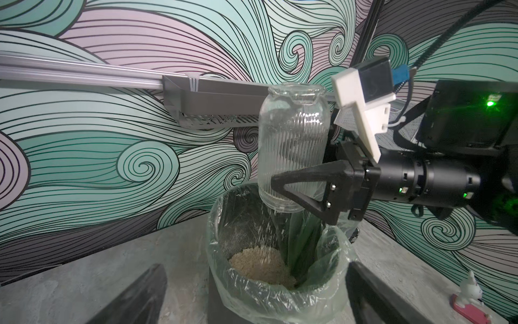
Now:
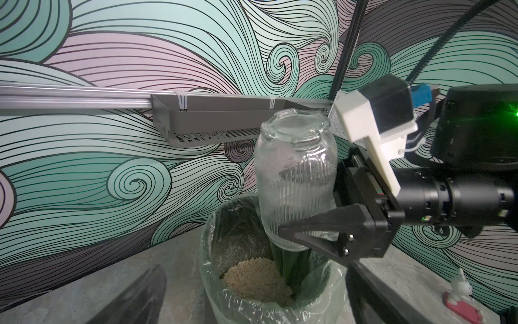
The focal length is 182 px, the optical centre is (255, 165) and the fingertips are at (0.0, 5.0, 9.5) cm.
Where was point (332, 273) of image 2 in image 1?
[341, 261]
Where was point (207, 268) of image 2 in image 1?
[213, 247]
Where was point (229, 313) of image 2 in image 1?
[235, 292]
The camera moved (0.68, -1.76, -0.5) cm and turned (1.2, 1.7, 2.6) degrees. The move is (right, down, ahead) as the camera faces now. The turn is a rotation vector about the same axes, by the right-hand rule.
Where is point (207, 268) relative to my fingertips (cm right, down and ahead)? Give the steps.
Match in image 1: (213, 247)
Lens distortion: small, but non-square pixels can throw off triangulation
Depth ≈ 23.5 cm
Right of the camera ≈ -6.3 cm
Down from the camera ≈ 12.4 cm
From the fingertips = (right, down, depth) - fingertips = (-6.3, 12.4, 23.5) - (0.0, 5.0, 9.5) = (-6.3, 7.4, 14.0) cm
Would the fingertips close on that exact spot? no
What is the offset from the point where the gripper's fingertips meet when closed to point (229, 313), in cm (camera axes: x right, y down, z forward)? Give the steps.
Match in image 1: (235, 292)
Lens distortion: small, but non-square pixels can throw off triangulation
Depth ≈ 20.5 cm
Right of the camera ≈ -2.9 cm
Down from the camera ≈ 15.6 cm
From the fingertips = (right, down, depth) - fingertips = (-2.9, 15.6, 20.5) - (0.0, 5.0, 9.5) = (-2.9, 10.6, 11.0) cm
Would the fingertips close on that exact spot? no
